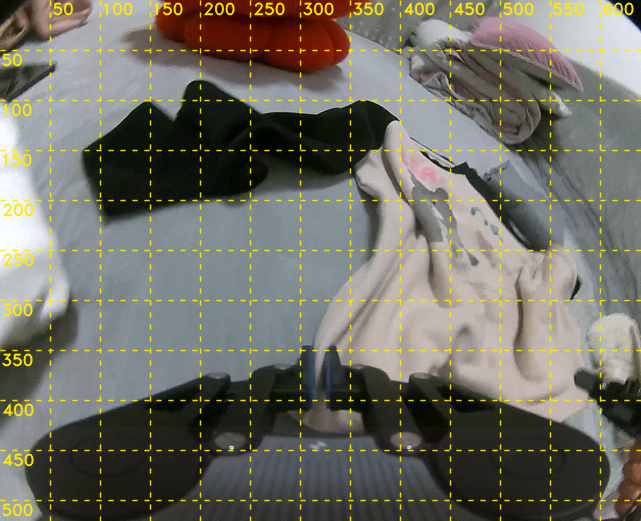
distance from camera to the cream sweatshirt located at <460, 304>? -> 0.221 metres.
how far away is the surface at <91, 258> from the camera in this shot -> 0.127 metres.
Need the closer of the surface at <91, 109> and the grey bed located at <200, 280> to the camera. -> The grey bed located at <200, 280>.
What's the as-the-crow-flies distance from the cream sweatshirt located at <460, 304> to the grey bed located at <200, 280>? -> 0.190 metres.
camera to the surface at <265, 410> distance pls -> 0.072 metres.
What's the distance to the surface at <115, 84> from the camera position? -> 0.208 metres.
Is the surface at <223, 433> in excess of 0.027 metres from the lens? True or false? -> True.
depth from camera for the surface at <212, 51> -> 0.309 metres.
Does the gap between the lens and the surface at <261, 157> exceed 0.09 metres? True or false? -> True.
